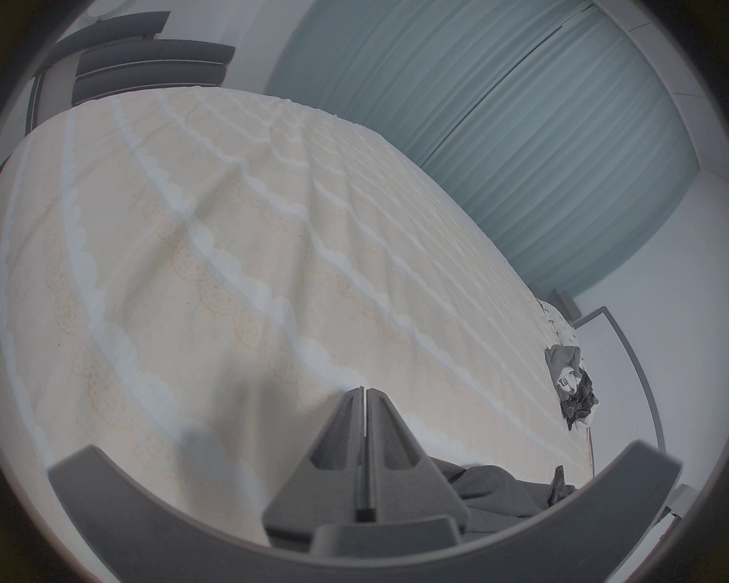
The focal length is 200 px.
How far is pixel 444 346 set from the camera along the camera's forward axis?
189 millimetres

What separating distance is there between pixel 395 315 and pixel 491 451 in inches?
7.14

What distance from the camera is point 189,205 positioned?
106 mm

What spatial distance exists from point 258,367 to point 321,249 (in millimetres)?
105

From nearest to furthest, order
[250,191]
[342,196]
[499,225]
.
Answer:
[250,191] < [342,196] < [499,225]

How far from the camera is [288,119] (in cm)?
32.2

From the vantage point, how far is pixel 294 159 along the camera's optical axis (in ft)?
0.712

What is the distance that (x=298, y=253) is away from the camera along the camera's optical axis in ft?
0.462

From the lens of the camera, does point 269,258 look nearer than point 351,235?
Yes

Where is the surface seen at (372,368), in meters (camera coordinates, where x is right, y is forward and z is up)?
(0.006, 0.129, -0.052)

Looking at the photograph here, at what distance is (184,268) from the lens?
3.53 inches

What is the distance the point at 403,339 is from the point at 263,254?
127mm

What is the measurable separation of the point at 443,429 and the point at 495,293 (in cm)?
40.0

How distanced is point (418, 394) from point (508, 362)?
24.6cm

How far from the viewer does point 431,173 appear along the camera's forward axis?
121.8cm

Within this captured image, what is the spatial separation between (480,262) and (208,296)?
0.566 m

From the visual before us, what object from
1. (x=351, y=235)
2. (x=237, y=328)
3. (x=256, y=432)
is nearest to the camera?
(x=256, y=432)

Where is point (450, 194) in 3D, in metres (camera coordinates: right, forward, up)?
(0.623, 1.247, 0.692)

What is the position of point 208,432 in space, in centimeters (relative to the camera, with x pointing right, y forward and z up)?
(-6.8, 6.0, -6.2)

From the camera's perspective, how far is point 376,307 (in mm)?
163

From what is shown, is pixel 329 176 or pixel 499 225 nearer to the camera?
pixel 329 176

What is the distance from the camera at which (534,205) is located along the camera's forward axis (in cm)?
103.1

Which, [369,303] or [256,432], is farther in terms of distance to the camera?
[369,303]
